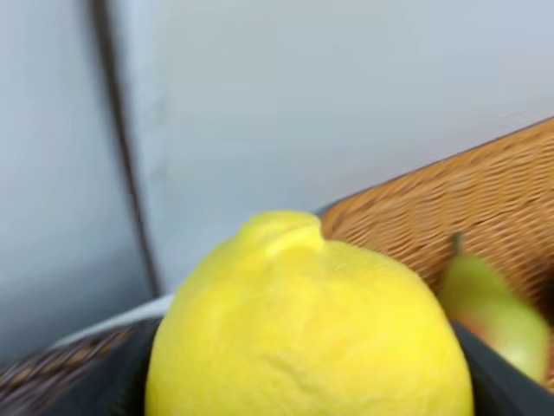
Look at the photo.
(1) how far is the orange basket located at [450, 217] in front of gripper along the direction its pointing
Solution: 212 millimeters forward.
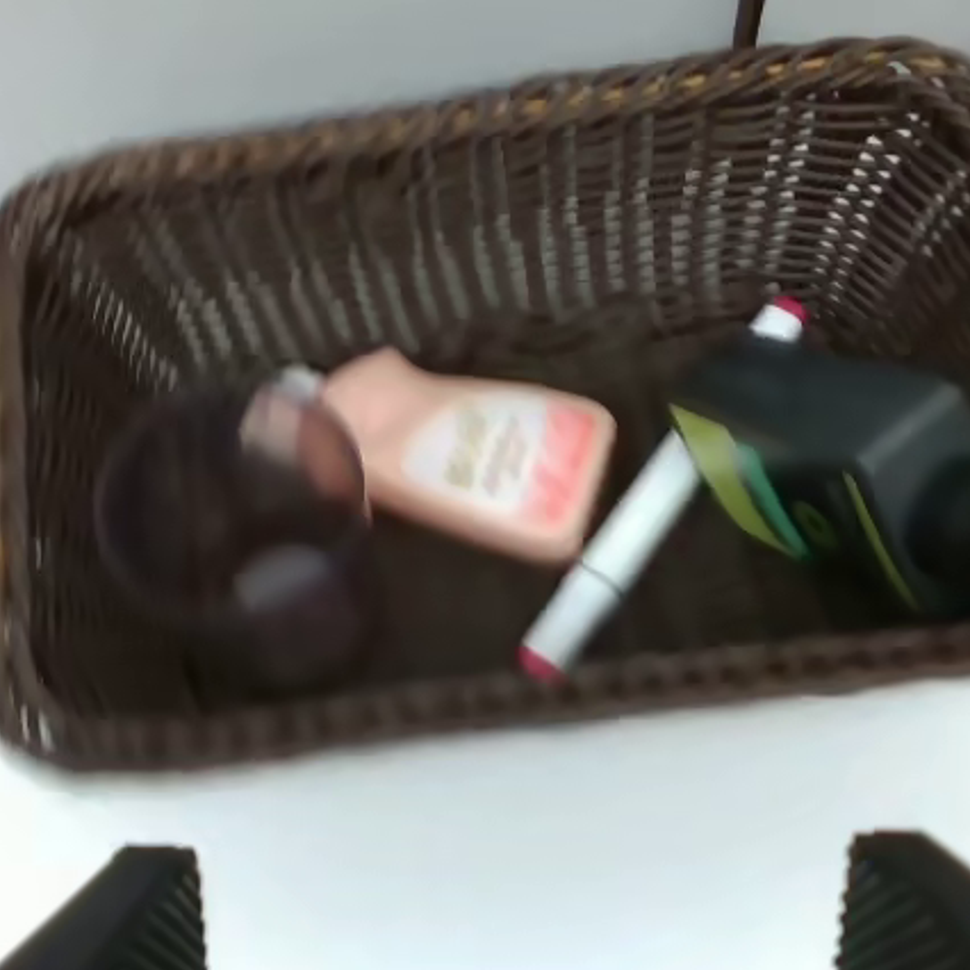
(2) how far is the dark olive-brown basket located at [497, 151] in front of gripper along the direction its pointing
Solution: 325 millimeters forward.
